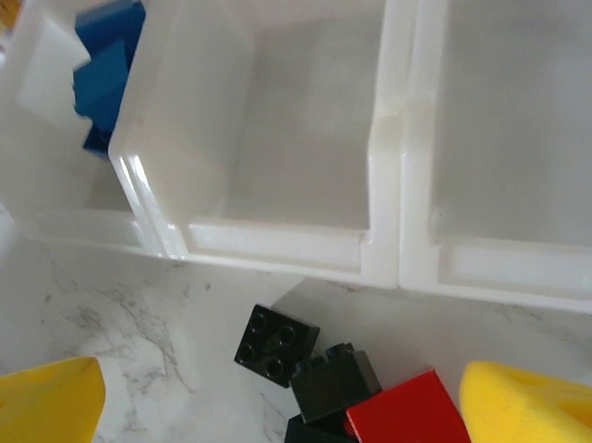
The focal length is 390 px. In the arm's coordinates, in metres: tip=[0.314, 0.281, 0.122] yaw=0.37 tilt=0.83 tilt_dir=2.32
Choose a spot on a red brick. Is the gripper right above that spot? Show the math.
Red brick: pixel (397, 419)
Where the gripper would land: (350, 372)
Error right in the picture ≈ 0.018 m
Error up in the picture ≈ -0.018 m
Picture right, in the arm's axes = (cos(yaw), sin(yaw)) = (cos(0.37), sin(0.37)) = (0.932, 0.362)
Picture up, in the arm's axes = (-sin(yaw), cos(yaw)) = (-0.362, 0.932)
Move = error right * picture right + error up * picture up = 0.018 * (0.932, 0.362) + (-0.018) * (-0.362, 0.932) = (0.023, -0.010) m
New position = tip + move = (0.314, 0.281) + (0.023, -0.010) = (0.337, 0.271) m
Distance to move = sqrt(0.023^2 + (-0.010)^2) = 0.025 m
Lined up (within 0.02 m)? 0.025 >= 0.02, so no
